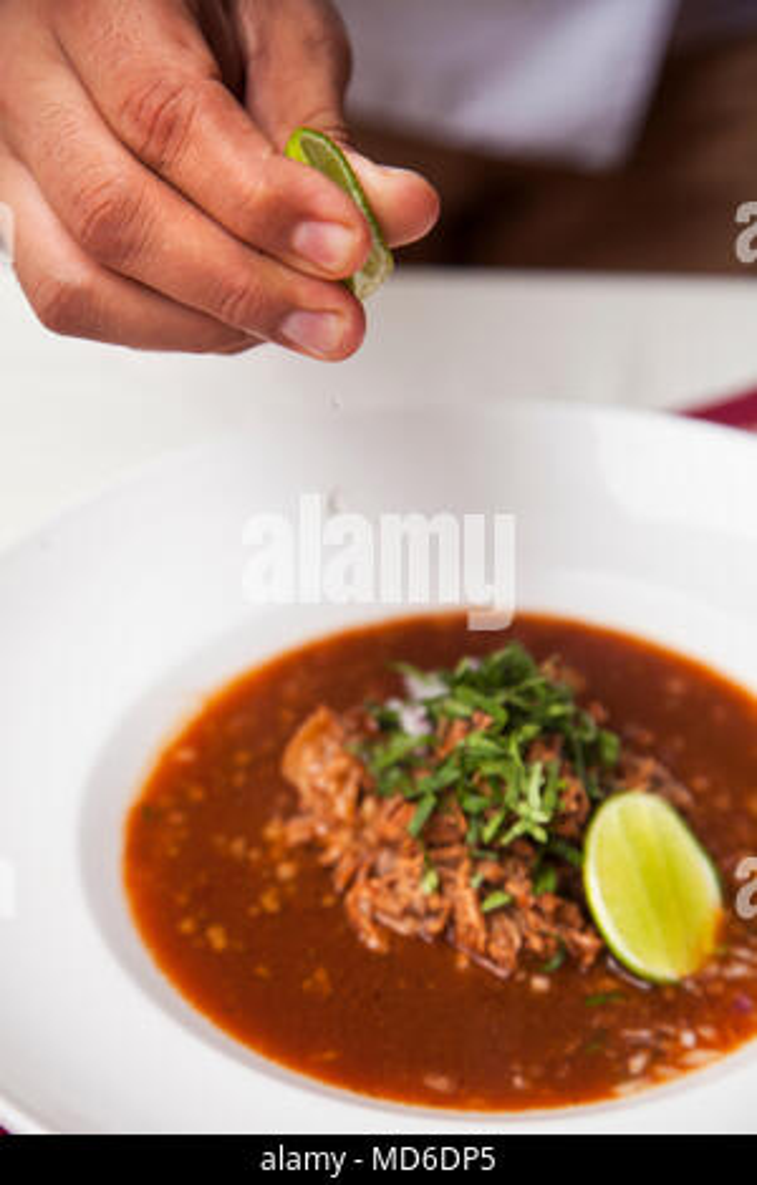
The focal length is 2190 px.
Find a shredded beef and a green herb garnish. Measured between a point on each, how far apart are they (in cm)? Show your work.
Shredded beef: at (404, 861), depth ≈ 51.4 cm
Green herb garnish: at (493, 757), depth ≈ 51.2 cm
Gap in the image plane ≈ 3.2 cm
Depth gap = 51.4 - 51.2 = 0.2 cm
Distance = sqrt(gap in the image plane^2 + depth gap^2) = sqrt(3.2^2 + 0.2^2) = 3.2 cm
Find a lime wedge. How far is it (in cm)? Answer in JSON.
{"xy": [652, 888], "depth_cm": 50.4}
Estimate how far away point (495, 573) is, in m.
0.621
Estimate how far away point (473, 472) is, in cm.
62.3
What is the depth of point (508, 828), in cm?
51.0
